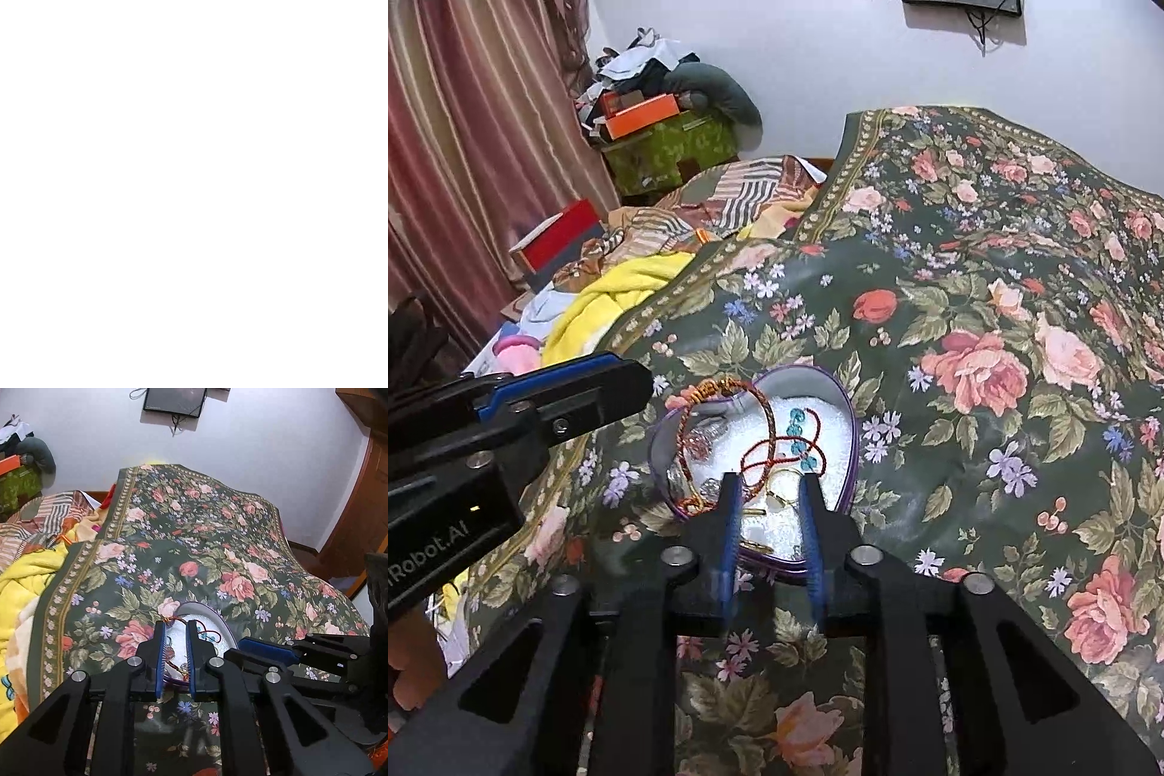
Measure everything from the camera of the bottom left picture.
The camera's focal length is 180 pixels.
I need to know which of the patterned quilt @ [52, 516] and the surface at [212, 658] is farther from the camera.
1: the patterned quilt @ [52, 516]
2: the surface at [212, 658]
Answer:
1: the patterned quilt @ [52, 516]
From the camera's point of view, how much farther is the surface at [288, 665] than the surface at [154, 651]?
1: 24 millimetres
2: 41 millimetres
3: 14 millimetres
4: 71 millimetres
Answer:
2: 41 millimetres
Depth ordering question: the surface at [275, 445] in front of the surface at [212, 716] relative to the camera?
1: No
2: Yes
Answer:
1: No
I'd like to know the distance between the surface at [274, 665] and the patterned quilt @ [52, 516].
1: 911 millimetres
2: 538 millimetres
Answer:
1: 911 millimetres
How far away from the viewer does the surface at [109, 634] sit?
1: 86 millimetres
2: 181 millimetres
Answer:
2: 181 millimetres
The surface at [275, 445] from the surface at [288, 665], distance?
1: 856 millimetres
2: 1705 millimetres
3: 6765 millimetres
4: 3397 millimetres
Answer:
2: 1705 millimetres
